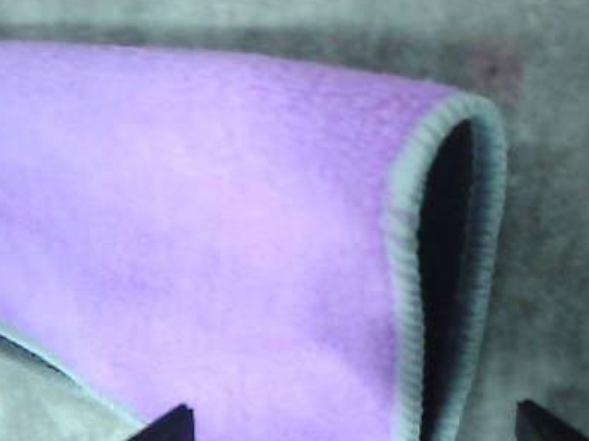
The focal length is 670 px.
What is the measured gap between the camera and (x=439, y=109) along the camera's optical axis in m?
0.109

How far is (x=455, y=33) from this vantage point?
4.91 inches

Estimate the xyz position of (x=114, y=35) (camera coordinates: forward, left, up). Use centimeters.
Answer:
(20.2, 5.1, 5.2)

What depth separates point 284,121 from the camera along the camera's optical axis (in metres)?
0.132

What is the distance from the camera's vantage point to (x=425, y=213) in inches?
5.11

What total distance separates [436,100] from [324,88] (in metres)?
0.025

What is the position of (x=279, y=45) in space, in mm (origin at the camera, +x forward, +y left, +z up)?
(156, 3, 39)

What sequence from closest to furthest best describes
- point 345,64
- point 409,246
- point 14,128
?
point 409,246 < point 345,64 < point 14,128

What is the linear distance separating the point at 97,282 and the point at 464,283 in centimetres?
12.6

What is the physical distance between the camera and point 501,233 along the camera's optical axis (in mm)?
122

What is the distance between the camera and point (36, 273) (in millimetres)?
237

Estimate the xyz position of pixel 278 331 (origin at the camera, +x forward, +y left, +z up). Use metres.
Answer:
(0.152, 0.004, -0.025)

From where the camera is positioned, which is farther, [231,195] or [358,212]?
[231,195]

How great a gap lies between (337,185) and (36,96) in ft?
0.384

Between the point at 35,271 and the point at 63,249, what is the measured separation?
0.023 meters

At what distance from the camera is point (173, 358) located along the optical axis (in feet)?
0.611

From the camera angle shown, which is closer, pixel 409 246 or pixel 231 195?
pixel 409 246

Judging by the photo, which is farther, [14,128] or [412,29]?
[14,128]

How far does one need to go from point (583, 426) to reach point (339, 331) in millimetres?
49

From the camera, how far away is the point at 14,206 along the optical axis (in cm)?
23.9

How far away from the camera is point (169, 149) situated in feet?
0.543

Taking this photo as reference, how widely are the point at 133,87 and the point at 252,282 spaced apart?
0.184ft

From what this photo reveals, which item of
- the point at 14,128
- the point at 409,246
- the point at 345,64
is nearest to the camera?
the point at 409,246
